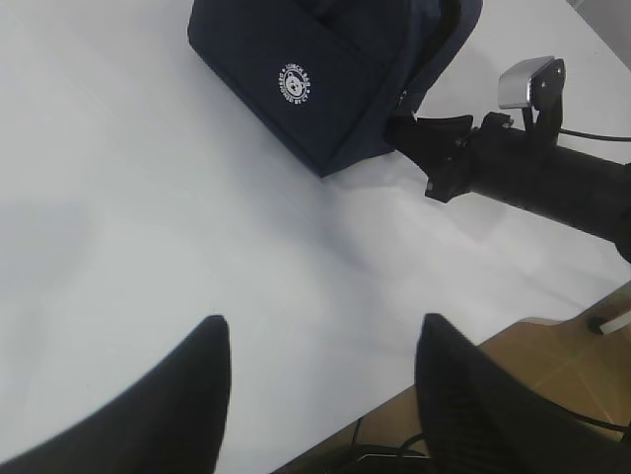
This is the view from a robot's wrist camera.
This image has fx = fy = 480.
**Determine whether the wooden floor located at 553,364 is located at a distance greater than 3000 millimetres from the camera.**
nope

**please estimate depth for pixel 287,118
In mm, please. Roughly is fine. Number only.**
438

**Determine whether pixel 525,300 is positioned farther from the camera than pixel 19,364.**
yep

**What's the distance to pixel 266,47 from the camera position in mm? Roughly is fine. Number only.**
405

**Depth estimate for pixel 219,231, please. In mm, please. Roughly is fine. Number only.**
425

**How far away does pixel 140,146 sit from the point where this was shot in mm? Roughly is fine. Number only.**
442

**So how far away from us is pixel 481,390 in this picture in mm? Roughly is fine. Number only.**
84

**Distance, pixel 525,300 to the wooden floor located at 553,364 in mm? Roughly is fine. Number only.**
1096

